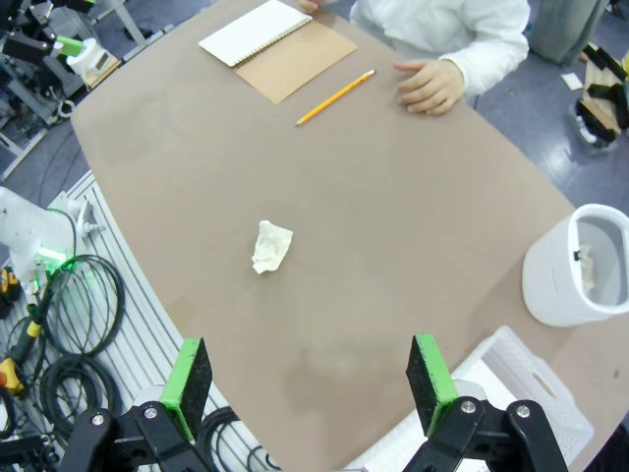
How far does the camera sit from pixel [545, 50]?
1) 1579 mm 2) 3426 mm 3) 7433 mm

1) 1579 mm

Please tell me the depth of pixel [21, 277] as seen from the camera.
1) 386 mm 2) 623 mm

2) 623 mm

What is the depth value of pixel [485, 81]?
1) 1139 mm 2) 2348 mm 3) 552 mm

3) 552 mm

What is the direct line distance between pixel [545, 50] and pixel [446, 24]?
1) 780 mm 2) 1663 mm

2) 1663 mm

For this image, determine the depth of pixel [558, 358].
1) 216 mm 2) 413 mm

2) 413 mm

